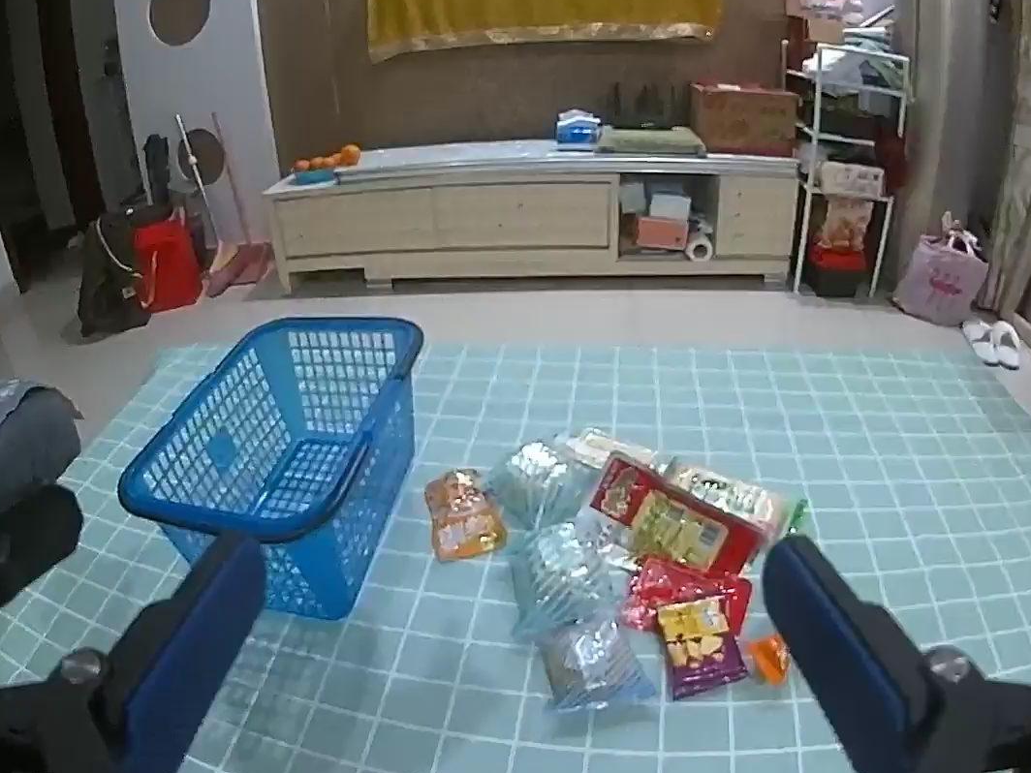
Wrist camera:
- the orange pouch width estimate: 2 in
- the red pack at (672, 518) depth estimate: 17 in
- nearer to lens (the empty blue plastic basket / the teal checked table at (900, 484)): the empty blue plastic basket
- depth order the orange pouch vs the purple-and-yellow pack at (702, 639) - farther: the orange pouch
